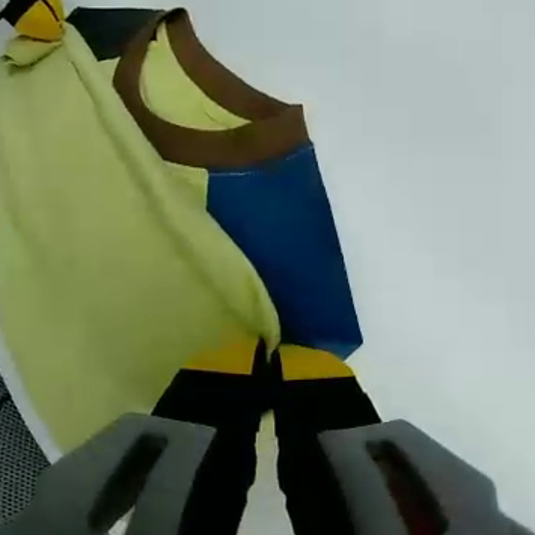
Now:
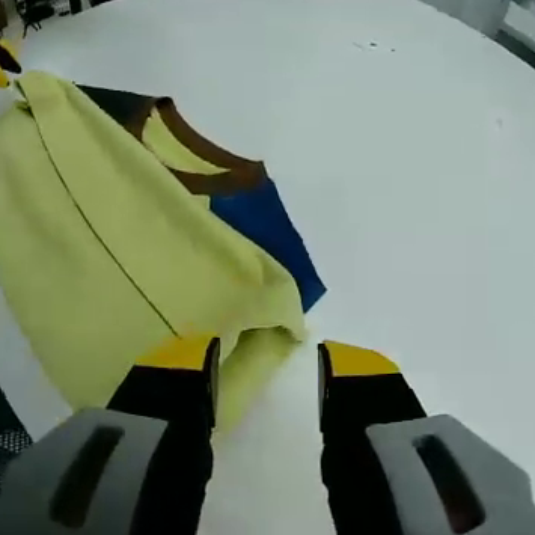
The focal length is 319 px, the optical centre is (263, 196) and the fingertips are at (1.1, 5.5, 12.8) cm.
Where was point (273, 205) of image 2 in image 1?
[306, 184]
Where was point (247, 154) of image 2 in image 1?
[282, 94]
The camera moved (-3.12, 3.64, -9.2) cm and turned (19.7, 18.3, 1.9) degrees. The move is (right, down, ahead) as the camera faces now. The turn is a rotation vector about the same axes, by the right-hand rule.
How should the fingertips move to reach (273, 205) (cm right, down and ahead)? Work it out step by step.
In image 1: (306, 184)
Lens distortion: small
Without the rotation = (306, 184) rotated by (-19.7, -18.3, -1.9) degrees = (203, 298)
Shift in y = 298 - 205 = 93 px
Pixels from centre = 298 - 196 = 102 px
Depth = (focal length × move down - pixels from centre × move ahead) / shift = (319 × 3.64 - 102 × (-9.2)) / 93 = (1161.16 - (-938.4)) / 93 = 2099.56 / 93 = 22.6 cm
Right of the camera = (x - centre x) × depth / focal length = (273 - 263) × 22.6 / 319 = 0.7 cm
Down from the camera = (y - centre y) × depth / focal length = (205 - 196) × 22.6 / 319 = 0.6 cm
Offset = (right, down, depth) - fingertips = (0.7, 0.6, 22.6) - (1.1, 5.5, 12.8) = (-0.4, -4.9, 9.8) cm
Is that point where the fingertips would close? no
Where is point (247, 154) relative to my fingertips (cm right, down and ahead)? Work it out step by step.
In image 1: (282, 94)
Lens distortion: small
Without the rotation = (282, 94) rotated by (-19.7, -18.3, -1.9) degrees = (177, 208)
Shift in x = 177 - 247 = -70 px
Pixels from centre = 177 - 263 = -86 px
Depth = (focal length × move right - pixels from centre × move ahead) / shift = (319 × (-3.12) - (-86) × (-9.2)) / (-70) = (-995.28 - 791.2) / (-70) = -1786.48 / (-70) = 25.5 cm
Right of the camera = (x - centre x) × depth / focal length = (247 - 263) × 25.5 / 319 = -1.3 cm
Down from the camera = (y - centre y) × depth / focal length = (154 - 196) × 25.5 / 319 = -3.4 cm
Offset = (right, down, depth) - fingertips = (-1.3, -3.4, 25.5) - (1.1, 5.5, 12.8) = (-2.4, -8.9, 12.7) cm
Is that point where the fingertips would close? no
